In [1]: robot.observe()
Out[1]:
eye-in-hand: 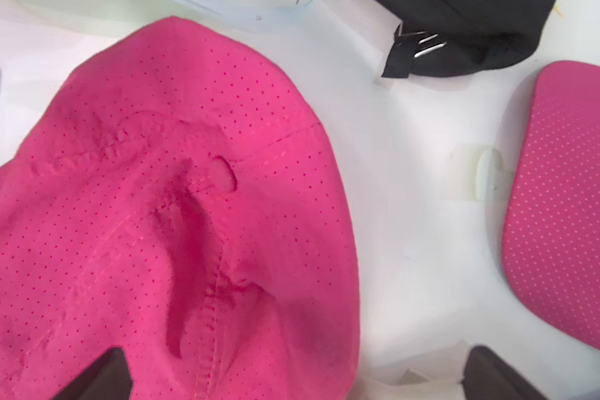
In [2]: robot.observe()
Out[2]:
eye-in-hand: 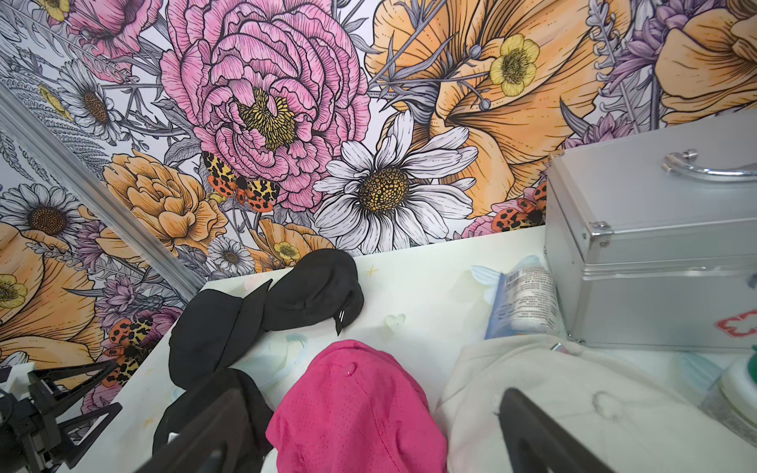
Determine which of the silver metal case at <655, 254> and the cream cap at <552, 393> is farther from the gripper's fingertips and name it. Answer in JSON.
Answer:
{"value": "silver metal case"}
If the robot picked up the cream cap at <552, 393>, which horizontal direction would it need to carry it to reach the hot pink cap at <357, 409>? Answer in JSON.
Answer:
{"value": "left"}
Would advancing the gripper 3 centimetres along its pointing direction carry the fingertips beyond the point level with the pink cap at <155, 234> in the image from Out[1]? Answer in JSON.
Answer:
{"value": false}
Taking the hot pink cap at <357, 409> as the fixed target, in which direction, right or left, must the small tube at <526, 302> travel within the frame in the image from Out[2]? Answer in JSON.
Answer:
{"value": "left"}
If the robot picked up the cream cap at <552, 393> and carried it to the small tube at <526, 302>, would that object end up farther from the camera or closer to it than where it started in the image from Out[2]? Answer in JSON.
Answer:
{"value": "farther"}
